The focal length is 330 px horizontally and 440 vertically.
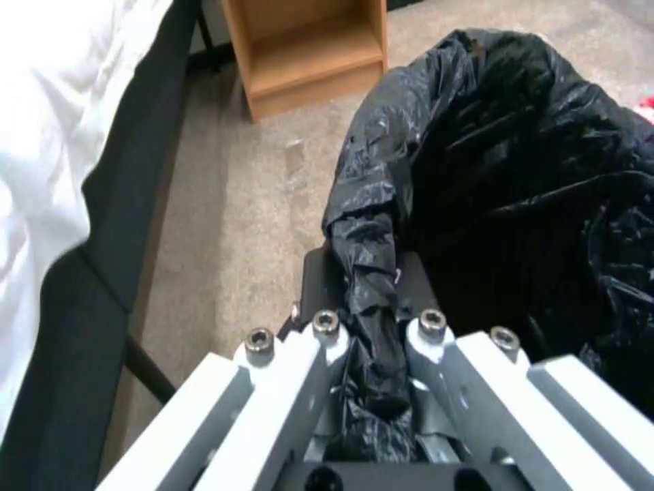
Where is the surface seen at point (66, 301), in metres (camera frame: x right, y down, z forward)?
(-0.233, 0.039, 0.298)

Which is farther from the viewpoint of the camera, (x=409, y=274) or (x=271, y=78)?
(x=271, y=78)

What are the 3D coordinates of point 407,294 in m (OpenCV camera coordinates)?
(0.025, 0.011, 0.102)

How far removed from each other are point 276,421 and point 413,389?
0.041m

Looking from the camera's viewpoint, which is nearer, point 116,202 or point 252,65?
point 116,202

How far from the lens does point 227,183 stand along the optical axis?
0.811 metres

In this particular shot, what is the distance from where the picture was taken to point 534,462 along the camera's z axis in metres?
0.060

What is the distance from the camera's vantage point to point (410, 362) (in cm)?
9.1

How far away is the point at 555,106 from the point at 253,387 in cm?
16.4

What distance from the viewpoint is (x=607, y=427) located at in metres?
0.064

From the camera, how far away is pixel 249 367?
0.297 feet

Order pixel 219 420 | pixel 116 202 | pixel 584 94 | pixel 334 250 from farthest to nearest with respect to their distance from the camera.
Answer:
1. pixel 116 202
2. pixel 584 94
3. pixel 334 250
4. pixel 219 420

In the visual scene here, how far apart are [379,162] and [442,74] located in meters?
0.051

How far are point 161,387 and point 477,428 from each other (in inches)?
19.29

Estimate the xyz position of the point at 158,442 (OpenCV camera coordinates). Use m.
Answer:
(-0.034, 0.030, 0.067)

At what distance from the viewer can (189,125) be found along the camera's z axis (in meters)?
0.983

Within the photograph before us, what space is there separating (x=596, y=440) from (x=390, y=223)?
0.208 ft

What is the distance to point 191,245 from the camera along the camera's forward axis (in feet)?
2.358

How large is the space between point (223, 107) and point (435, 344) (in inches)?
40.81

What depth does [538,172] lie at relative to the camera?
0.175 metres

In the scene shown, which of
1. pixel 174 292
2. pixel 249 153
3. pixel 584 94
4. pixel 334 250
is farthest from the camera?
pixel 249 153

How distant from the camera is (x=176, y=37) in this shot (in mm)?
702
